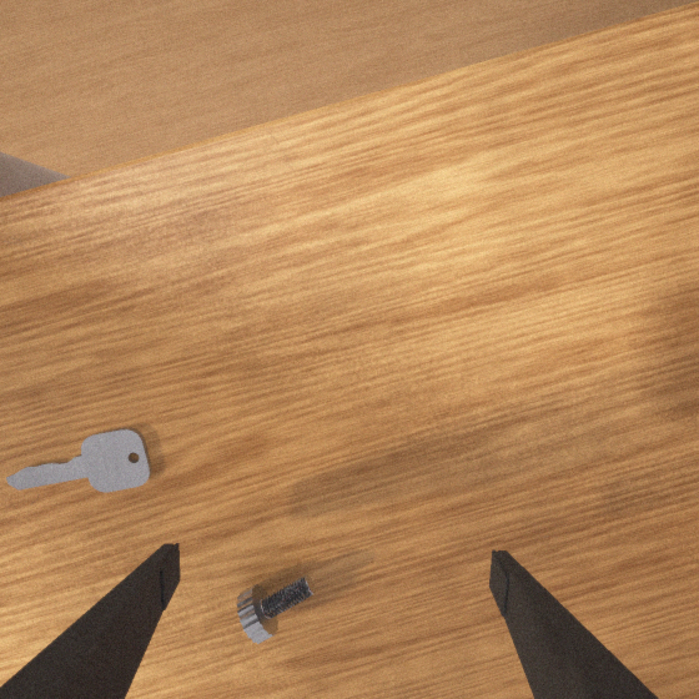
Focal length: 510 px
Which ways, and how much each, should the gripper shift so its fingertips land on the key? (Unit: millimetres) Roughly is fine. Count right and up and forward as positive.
[-88, 29, 18]

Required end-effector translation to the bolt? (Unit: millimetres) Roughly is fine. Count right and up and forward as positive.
[-26, -24, 10]

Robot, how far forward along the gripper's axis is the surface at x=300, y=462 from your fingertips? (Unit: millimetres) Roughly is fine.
24

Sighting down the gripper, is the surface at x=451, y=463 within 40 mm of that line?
Nope.

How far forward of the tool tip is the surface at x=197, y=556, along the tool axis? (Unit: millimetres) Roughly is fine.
21

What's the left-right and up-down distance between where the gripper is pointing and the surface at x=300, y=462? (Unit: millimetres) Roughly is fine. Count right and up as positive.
[-14, 27]

